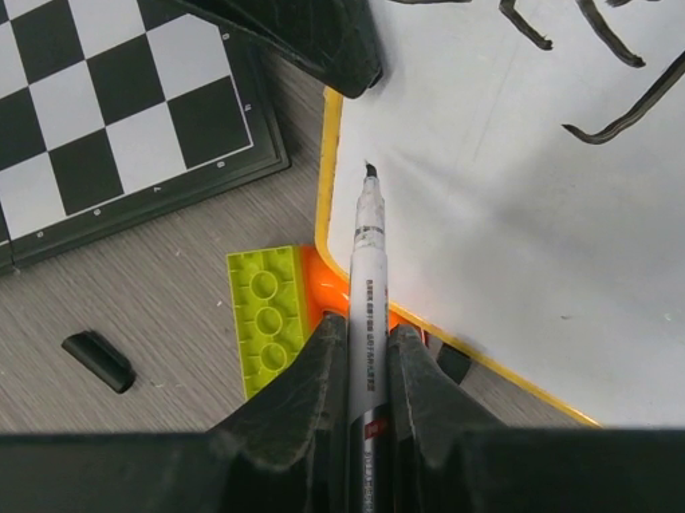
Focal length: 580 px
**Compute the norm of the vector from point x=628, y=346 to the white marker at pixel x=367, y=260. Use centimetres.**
10.0 centimetres.

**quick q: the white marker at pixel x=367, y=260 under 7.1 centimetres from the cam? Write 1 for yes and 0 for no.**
0

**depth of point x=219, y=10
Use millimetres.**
151 millimetres.

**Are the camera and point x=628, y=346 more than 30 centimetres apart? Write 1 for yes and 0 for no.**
0

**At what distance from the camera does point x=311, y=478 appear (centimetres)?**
6.8 centimetres.

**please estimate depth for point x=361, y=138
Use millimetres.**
189 millimetres.

